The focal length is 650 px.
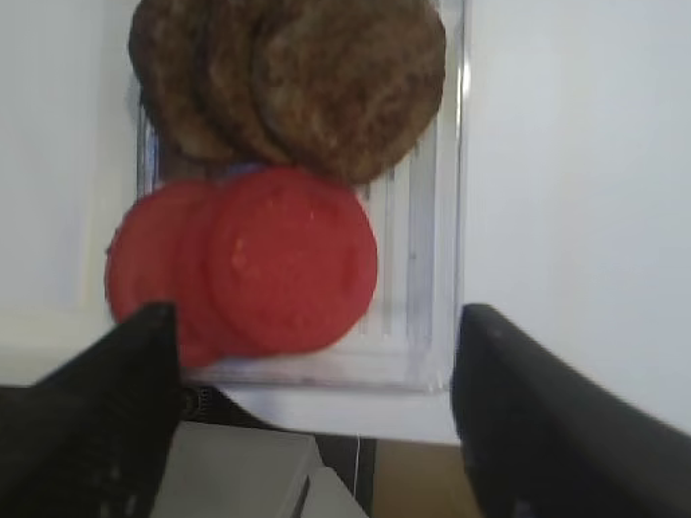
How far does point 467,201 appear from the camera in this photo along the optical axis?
0.310m

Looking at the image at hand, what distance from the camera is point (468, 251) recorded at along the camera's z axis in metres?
0.312

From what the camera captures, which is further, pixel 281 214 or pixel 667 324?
pixel 667 324

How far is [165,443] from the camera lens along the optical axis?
0.116m

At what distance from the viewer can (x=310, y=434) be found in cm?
31.9

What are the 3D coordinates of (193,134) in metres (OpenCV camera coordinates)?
(-0.062, -0.051, 0.265)

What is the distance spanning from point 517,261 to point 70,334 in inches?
8.48

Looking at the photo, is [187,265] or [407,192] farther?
[407,192]

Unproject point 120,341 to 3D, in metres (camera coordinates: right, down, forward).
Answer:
(-0.034, 0.013, 0.100)

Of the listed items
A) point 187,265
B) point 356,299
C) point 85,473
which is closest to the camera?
point 85,473

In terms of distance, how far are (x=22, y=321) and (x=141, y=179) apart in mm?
90

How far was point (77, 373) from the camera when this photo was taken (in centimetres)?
8.9

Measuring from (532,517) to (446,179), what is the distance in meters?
0.233

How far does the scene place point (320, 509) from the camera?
1.020 ft

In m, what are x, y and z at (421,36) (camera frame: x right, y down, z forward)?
(0.033, -0.095, 0.278)

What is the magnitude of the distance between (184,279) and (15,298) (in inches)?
4.31

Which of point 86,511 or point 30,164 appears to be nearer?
point 86,511

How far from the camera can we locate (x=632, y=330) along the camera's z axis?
0.311 metres

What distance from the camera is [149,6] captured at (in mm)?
246

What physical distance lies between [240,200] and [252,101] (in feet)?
0.134

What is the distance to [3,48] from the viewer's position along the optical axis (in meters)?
0.312

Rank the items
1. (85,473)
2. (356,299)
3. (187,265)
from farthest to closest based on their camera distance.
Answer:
(356,299)
(187,265)
(85,473)

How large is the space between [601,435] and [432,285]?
0.775 feet
